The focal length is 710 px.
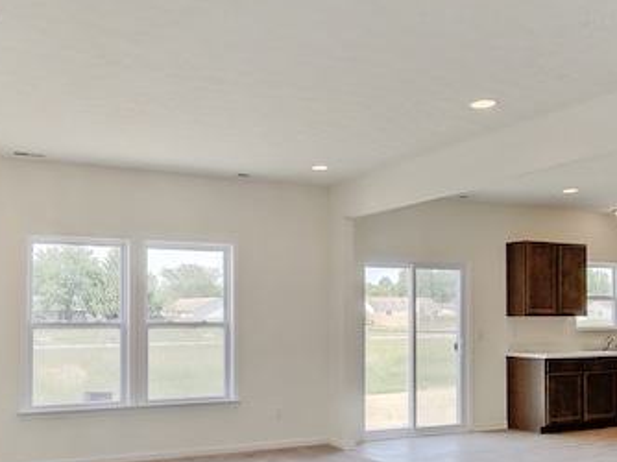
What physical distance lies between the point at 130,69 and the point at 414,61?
4.97ft

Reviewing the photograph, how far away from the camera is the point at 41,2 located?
313 centimetres

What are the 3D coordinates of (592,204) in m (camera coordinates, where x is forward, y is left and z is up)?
(8.49, -3.31, 0.29)

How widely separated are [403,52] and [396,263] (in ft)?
14.2

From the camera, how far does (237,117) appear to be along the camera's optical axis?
4.83 metres

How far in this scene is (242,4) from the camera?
10.4 feet

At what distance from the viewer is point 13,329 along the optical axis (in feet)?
19.4

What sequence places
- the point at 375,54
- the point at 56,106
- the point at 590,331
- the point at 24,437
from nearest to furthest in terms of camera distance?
1. the point at 375,54
2. the point at 56,106
3. the point at 24,437
4. the point at 590,331

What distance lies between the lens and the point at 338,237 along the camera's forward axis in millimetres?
7233

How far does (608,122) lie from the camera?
4.40 meters

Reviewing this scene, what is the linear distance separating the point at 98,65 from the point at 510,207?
5.93 metres

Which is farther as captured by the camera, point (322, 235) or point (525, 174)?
point (322, 235)

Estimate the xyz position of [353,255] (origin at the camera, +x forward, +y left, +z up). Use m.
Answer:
(7.22, -0.45, -0.26)

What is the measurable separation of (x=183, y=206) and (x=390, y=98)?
2.85m

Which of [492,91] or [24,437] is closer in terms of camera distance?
[492,91]

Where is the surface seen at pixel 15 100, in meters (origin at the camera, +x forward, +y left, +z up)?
(4.47, 1.80, 0.79)

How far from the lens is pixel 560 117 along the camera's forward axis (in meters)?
4.72

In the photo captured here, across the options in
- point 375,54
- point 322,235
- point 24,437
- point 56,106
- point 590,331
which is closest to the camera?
point 375,54

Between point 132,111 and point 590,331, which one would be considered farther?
point 590,331

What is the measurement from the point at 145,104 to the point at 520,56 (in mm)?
2235

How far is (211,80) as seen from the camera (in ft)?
13.5

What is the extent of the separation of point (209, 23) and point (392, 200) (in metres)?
3.39

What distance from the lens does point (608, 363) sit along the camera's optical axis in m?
8.37
